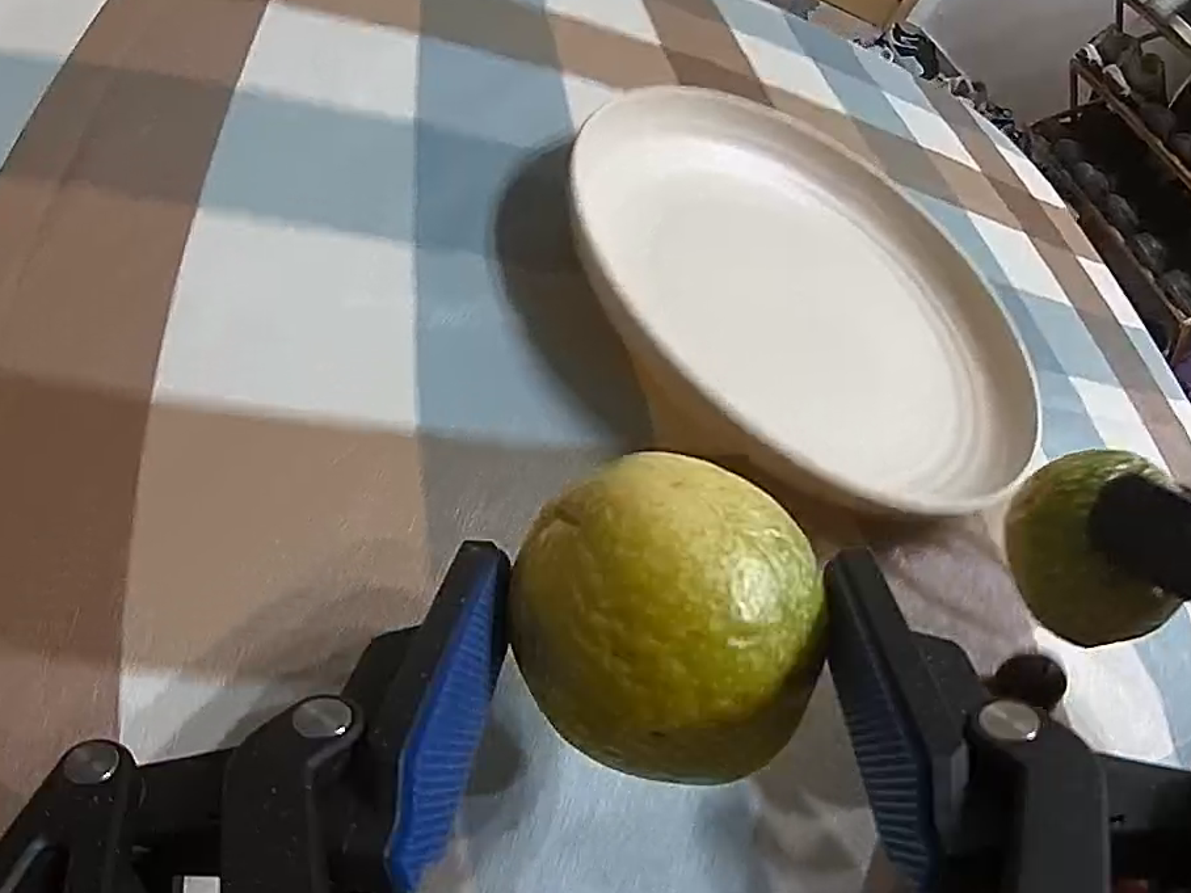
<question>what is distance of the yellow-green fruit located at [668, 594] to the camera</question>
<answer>Roughly 10.2 cm.</answer>
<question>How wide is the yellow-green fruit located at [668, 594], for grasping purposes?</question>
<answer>Roughly 4.6 cm.</answer>
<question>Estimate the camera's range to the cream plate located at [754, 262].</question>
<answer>Roughly 30.0 cm.</answer>
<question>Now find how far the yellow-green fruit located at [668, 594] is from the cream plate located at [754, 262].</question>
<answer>Roughly 21.1 cm.</answer>
